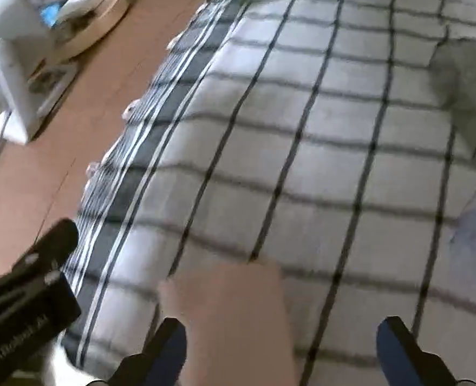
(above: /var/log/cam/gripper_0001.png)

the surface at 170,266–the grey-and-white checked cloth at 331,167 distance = 14.4 cm.
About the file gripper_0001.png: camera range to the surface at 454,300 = 17.7 cm.
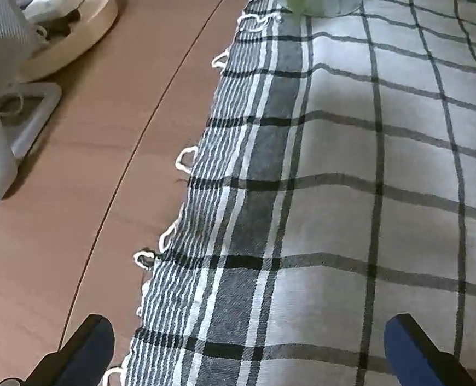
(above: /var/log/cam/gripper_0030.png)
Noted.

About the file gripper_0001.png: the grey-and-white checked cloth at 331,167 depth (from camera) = 24.6 cm.
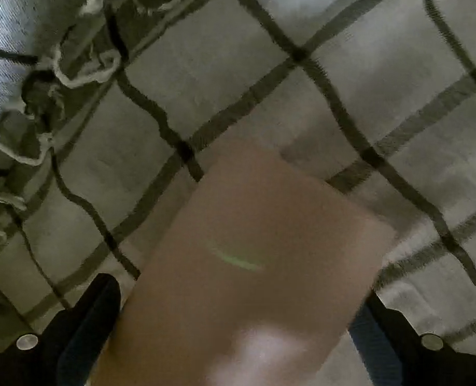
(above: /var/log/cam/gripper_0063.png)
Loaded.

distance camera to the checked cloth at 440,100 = 9.6 cm.
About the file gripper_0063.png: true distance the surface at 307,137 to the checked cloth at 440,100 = 5.3 cm.
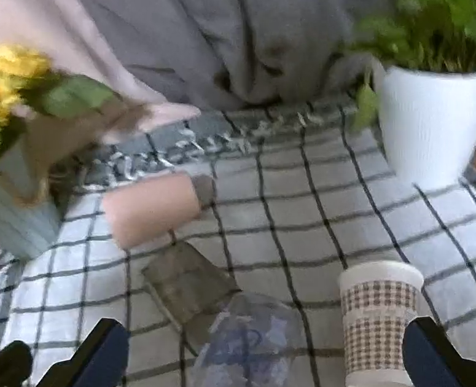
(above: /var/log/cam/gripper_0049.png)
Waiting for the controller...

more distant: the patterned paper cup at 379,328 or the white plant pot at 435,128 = The white plant pot.
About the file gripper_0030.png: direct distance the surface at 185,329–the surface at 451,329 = 15.8 cm.
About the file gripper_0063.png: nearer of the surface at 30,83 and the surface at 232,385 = The surface at 232,385.
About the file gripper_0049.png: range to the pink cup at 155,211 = 43.7 cm.
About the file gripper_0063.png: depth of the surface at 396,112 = 10.1 cm.
